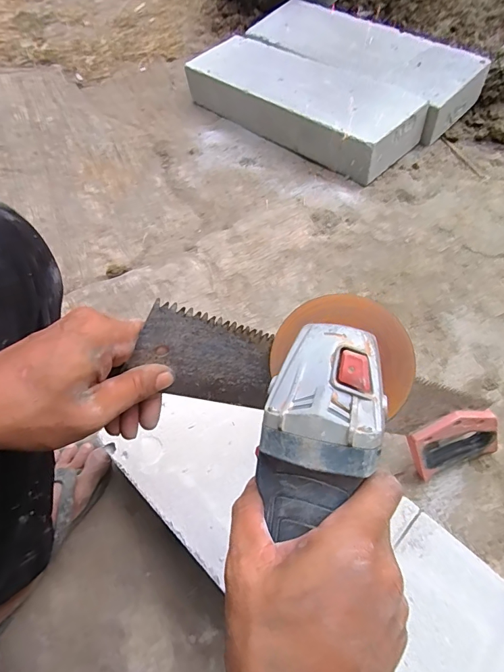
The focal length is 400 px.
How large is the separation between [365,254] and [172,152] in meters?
0.560

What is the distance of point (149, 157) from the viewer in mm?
984

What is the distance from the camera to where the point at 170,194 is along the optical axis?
2.987 feet

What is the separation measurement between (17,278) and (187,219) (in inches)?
24.74

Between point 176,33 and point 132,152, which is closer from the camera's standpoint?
point 132,152

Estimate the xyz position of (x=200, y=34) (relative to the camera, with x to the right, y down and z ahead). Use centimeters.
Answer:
(-16.4, -97.0, 127.3)

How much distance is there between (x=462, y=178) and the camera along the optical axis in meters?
0.824

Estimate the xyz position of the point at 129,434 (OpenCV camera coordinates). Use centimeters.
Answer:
(-9.1, 7.3, 29.9)

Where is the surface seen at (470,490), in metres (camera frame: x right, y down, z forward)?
(0.287, 0.203, 0.542)

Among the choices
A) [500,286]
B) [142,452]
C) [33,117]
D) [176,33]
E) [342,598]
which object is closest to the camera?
[342,598]

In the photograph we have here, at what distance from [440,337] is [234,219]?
453mm

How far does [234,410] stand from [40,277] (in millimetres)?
276

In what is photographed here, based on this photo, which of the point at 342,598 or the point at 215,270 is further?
the point at 215,270

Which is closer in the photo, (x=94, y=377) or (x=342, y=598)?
(x=342, y=598)

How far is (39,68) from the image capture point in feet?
3.805

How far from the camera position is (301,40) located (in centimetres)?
98.7

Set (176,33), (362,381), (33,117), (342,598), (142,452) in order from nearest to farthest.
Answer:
(342,598) → (362,381) → (142,452) → (33,117) → (176,33)

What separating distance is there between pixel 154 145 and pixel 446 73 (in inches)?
26.61

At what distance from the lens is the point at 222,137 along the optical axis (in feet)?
3.267

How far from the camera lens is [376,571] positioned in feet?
0.643

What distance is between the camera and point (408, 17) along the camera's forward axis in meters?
1.021

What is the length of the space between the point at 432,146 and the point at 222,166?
472mm

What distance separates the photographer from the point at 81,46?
1238 millimetres
